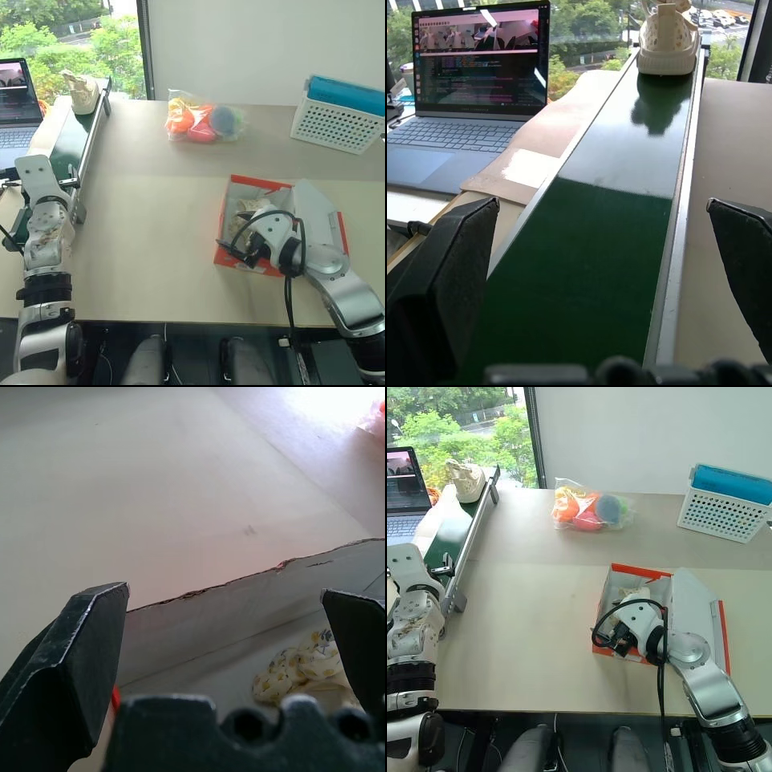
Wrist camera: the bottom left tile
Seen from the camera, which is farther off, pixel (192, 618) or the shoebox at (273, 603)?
Farther: the shoebox at (273, 603)
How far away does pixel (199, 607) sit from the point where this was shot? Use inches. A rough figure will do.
That's 5 inches.
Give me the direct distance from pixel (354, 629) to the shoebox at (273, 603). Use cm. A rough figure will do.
6 centimeters or so.
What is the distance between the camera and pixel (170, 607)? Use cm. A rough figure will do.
The camera is 11 centimeters from pixel (170, 607).
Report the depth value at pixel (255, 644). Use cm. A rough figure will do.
18 centimeters, roughly.
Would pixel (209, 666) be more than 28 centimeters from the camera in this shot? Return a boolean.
False
